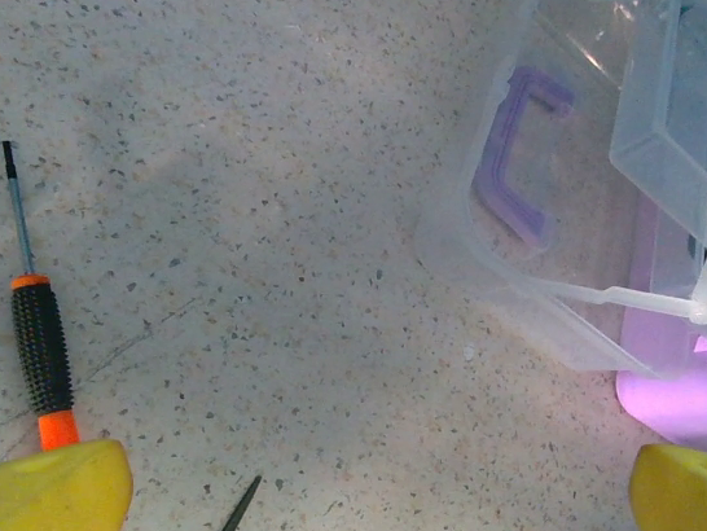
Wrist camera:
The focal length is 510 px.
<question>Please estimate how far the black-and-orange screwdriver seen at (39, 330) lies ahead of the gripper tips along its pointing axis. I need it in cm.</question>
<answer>To be level with the black-and-orange screwdriver seen at (39, 330), the gripper must still advance 6.7 cm.</answer>
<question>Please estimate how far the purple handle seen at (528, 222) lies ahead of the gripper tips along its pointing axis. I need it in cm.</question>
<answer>To be level with the purple handle seen at (528, 222), the gripper must still advance 21.7 cm.</answer>
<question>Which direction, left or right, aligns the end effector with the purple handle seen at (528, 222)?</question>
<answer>For alignment with the purple handle seen at (528, 222), the direction of travel is right.</answer>
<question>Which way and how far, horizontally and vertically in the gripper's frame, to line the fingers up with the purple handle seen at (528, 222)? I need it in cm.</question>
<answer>The in-plane displacement from the gripper axis to the purple handle seen at (528, 222) amounts to 8.8 cm right and 2.9 cm down.</answer>
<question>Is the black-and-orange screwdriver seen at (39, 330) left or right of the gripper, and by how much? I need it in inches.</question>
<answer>Seen from the wrist camera, the black-and-orange screwdriver seen at (39, 330) is offset from the fingertips by 4.3 in left.</answer>
